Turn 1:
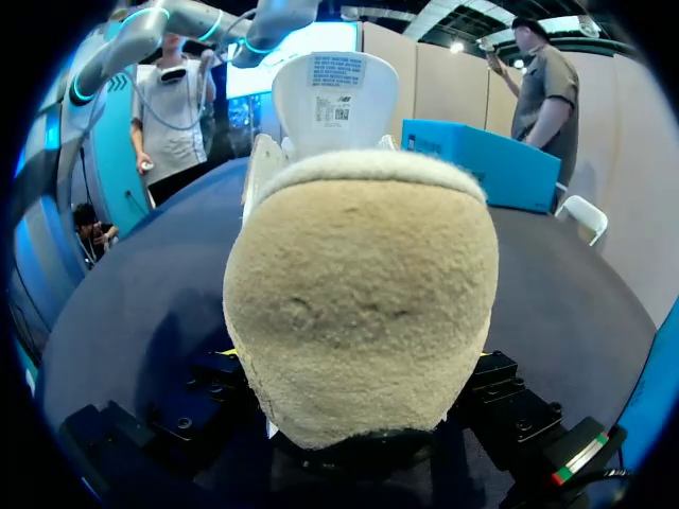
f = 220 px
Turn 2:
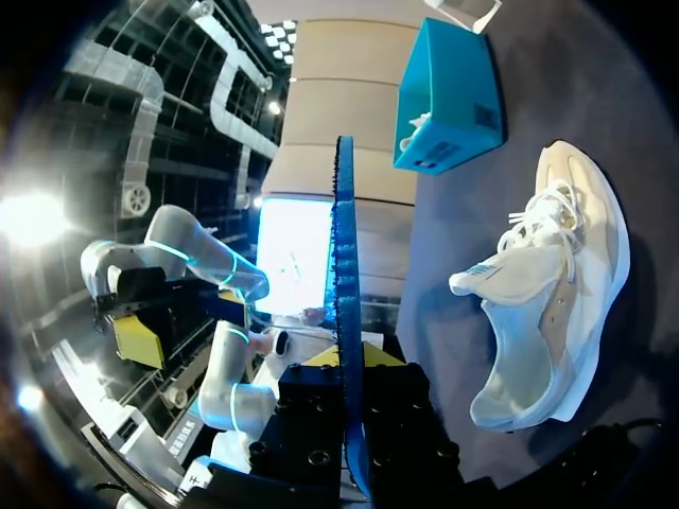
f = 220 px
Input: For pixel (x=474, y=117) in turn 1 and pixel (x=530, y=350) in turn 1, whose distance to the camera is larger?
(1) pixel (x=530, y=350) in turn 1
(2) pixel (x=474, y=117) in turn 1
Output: (2)
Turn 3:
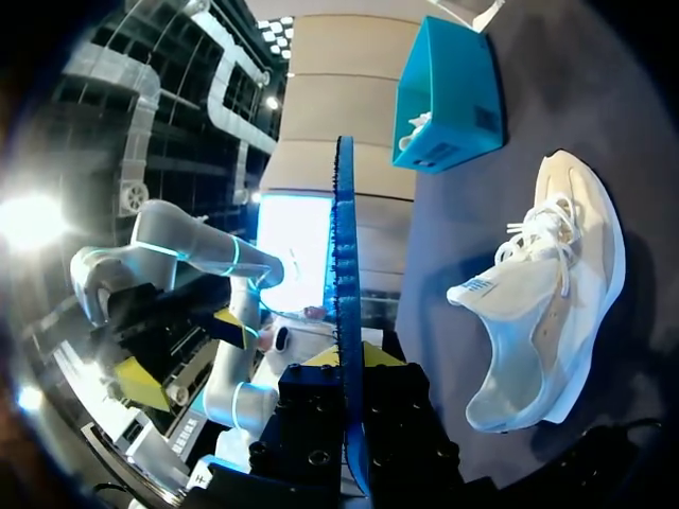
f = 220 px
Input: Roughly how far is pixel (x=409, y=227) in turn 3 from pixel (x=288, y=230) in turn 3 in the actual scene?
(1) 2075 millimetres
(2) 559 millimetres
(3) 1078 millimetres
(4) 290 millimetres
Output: (3)
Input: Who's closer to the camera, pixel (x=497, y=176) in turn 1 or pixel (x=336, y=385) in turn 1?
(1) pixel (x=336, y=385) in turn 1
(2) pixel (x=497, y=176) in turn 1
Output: (1)
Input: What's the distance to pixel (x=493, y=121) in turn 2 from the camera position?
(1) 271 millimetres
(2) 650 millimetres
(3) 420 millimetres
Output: (1)
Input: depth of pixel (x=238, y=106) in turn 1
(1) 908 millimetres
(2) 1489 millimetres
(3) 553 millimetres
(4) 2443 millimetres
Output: (2)
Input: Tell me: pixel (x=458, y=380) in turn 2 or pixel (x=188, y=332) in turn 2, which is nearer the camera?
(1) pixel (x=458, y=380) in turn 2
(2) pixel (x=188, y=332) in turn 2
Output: (1)
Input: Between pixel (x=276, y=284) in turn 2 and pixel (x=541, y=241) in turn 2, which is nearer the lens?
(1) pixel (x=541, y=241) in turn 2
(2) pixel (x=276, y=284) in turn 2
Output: (1)
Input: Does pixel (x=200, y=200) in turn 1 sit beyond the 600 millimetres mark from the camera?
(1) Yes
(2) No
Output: (2)
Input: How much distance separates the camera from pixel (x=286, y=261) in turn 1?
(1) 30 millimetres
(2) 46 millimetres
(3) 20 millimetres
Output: (2)
